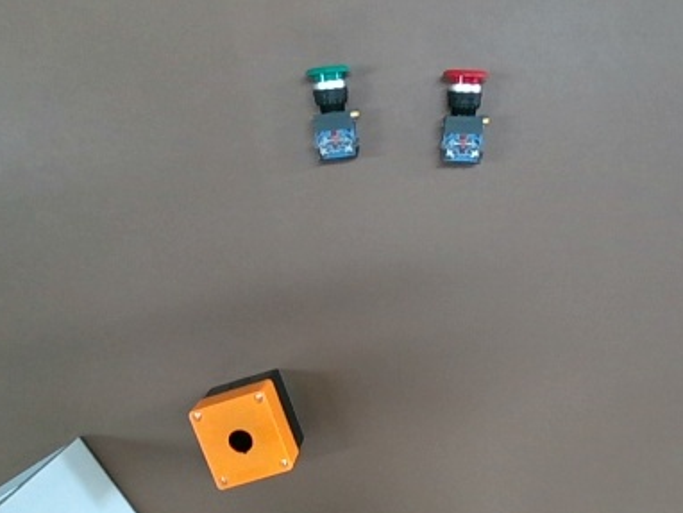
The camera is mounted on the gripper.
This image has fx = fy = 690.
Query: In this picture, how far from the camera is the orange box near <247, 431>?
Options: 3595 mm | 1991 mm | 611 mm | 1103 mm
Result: 611 mm
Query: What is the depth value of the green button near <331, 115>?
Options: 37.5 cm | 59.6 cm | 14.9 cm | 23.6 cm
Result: 59.6 cm
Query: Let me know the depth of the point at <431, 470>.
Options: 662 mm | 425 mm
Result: 662 mm
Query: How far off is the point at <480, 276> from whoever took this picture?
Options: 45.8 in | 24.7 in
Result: 24.7 in
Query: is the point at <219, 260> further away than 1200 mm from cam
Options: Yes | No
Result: No
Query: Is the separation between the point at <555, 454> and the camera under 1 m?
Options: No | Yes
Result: Yes
